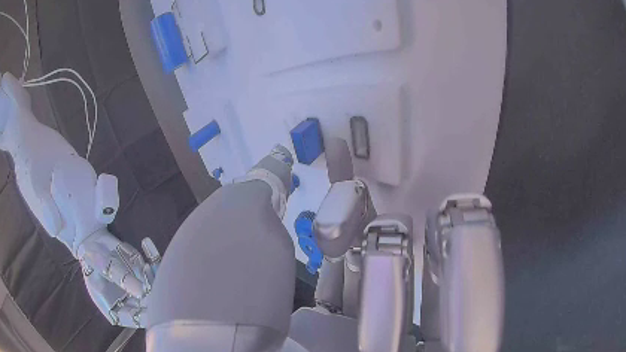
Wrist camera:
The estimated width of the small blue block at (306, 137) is 0.7 inches.
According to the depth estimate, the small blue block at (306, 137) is 5.1 inches from the camera.
